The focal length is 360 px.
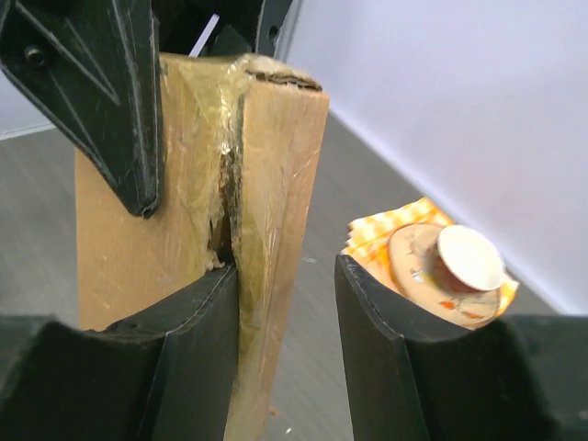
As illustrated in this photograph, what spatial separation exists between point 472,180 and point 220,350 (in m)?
0.708

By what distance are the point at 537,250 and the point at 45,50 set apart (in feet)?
2.505

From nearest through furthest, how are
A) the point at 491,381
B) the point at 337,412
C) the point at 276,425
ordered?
the point at 491,381
the point at 276,425
the point at 337,412

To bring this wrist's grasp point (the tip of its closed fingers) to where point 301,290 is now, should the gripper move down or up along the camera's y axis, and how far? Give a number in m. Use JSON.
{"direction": "down", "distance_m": 0.085}

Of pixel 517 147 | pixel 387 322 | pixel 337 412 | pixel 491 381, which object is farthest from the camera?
pixel 517 147

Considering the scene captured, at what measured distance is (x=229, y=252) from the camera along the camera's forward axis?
125 mm

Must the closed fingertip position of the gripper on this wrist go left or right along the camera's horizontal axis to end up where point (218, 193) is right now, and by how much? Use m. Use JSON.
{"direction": "left", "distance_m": 0.021}

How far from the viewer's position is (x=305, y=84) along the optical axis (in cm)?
12.7

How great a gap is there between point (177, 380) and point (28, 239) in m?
0.517

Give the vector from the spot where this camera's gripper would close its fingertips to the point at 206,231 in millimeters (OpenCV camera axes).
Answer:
(-26, -14, -33)

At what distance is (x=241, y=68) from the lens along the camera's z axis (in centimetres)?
10.2

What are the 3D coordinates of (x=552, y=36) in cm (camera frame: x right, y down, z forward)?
(38.1, -27.3, 52.8)

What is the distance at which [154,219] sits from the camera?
0.129 m

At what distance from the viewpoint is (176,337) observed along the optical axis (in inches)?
2.53

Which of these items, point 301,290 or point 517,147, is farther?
point 517,147

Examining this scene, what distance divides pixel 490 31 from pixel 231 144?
2.126 feet

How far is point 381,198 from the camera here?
70.0 centimetres

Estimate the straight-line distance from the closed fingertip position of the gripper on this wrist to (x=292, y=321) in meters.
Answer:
0.365

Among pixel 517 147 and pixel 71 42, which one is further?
pixel 517 147

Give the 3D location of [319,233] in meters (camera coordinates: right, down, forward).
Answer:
(0.040, 0.023, 0.603)

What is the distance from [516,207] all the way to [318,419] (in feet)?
1.692

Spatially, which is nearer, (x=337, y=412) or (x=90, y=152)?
(x=90, y=152)

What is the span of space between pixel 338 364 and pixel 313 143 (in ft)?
1.322

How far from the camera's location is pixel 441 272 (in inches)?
21.55

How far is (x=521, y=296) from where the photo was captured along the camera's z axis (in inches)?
25.15

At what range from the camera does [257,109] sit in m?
0.107

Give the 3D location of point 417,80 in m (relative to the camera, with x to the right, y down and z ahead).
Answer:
(0.238, -0.273, 0.698)
